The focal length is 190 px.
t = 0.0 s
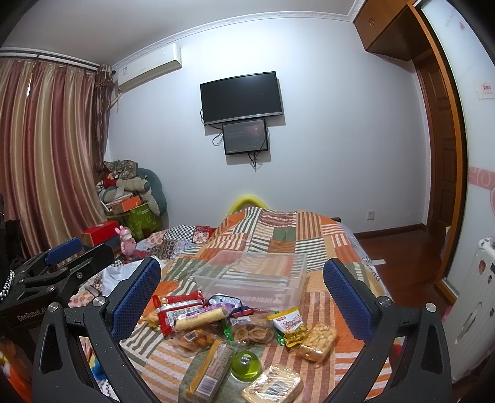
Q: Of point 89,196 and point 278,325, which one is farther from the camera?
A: Point 89,196
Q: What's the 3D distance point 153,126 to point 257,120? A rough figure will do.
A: 4 ft
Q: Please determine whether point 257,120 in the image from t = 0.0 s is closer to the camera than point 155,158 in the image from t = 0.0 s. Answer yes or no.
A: Yes
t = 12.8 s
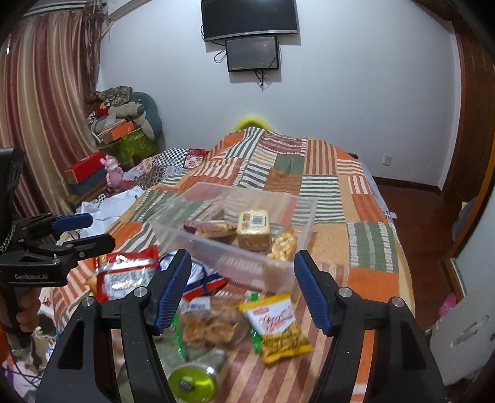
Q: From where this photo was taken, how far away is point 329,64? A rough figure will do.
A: 4 ft
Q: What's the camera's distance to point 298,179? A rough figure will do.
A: 2 ft
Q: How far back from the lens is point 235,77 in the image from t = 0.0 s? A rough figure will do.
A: 5 ft
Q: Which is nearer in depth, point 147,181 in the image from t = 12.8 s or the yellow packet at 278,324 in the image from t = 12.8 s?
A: The yellow packet at 278,324 in the image from t = 12.8 s
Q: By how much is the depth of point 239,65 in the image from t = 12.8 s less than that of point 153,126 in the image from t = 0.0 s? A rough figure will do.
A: 2 ft
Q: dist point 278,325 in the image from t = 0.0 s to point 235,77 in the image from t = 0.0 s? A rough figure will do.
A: 6 ft
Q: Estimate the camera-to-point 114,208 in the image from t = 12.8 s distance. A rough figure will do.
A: 2 ft
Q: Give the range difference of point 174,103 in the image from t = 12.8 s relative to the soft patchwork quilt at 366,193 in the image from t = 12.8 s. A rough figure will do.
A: 3 ft
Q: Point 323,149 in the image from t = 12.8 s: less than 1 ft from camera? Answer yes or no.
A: No
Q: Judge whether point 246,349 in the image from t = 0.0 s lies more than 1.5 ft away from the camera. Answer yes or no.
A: No
